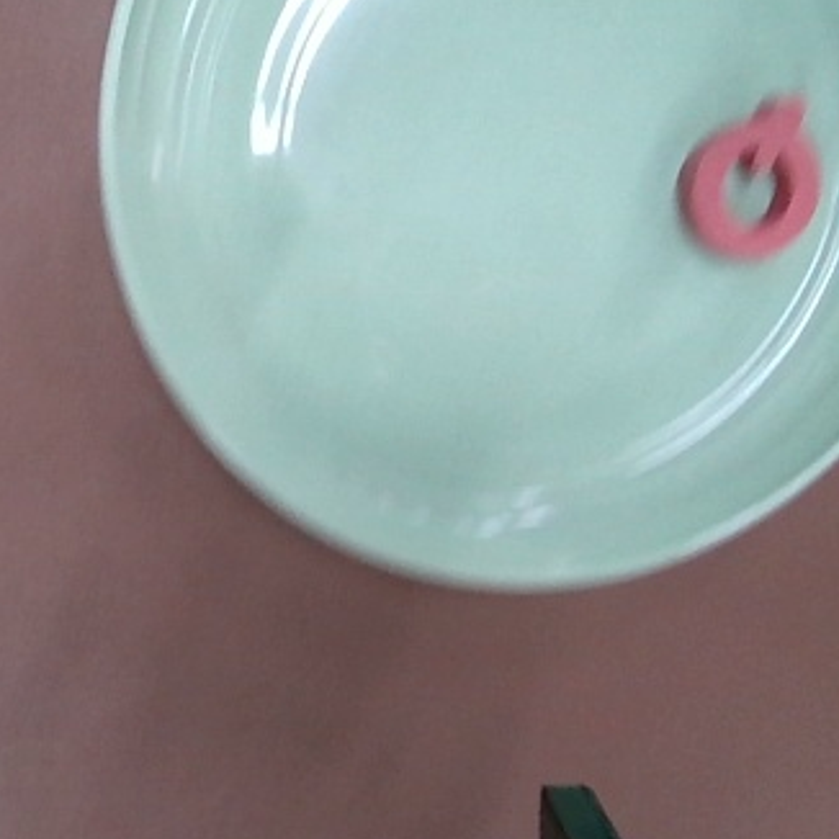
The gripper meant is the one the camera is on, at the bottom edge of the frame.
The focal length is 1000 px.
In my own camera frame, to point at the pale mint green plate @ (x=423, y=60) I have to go up.
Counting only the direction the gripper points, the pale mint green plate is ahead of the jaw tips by 0.083m.
